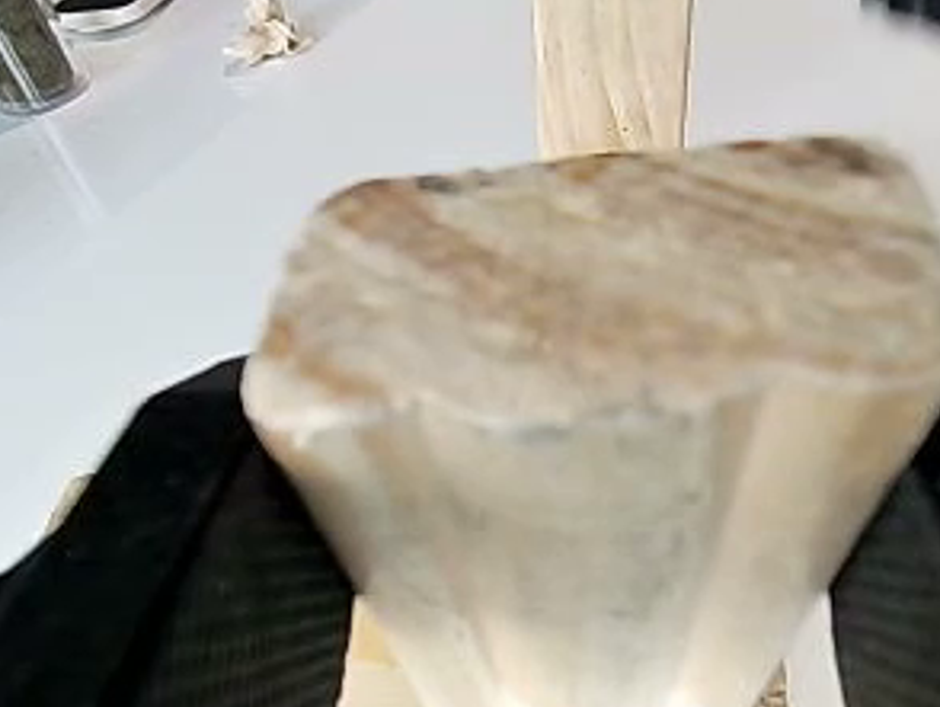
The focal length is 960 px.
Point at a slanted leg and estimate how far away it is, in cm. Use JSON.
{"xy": [609, 446], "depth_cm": 6.2}
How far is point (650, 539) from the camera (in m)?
0.07
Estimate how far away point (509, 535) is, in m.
0.07
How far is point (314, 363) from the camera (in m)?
0.07
